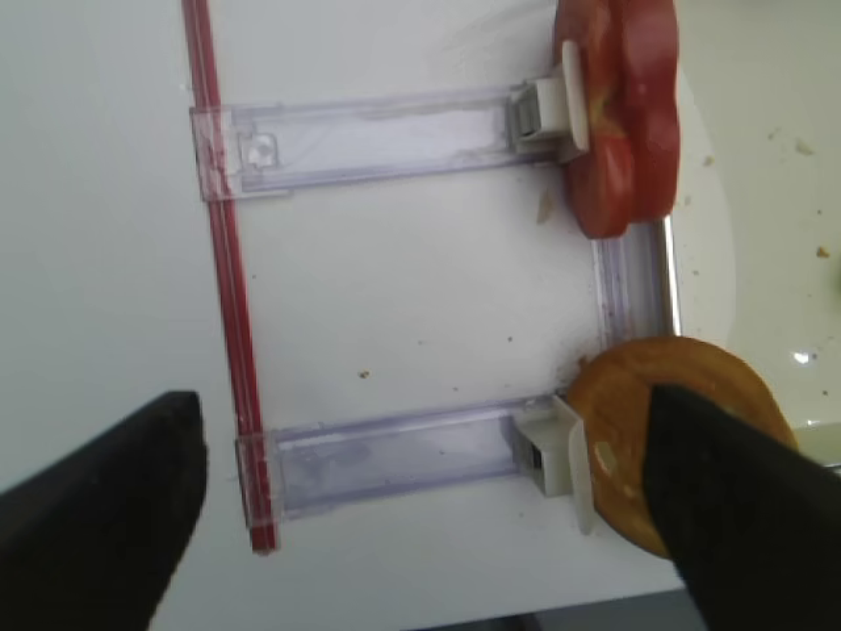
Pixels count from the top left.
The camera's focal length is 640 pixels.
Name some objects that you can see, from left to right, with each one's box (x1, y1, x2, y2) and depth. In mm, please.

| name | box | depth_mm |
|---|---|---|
| red strip | [183, 0, 277, 553] | 282 |
| clear plastic rail | [192, 87, 557, 201] | 275 |
| white plastic clip | [510, 42, 589, 162] | 240 |
| white plastic clip | [514, 397, 595, 535] | 248 |
| red tomato slice | [555, 0, 635, 238] | 233 |
| red tomato slice | [612, 0, 681, 222] | 210 |

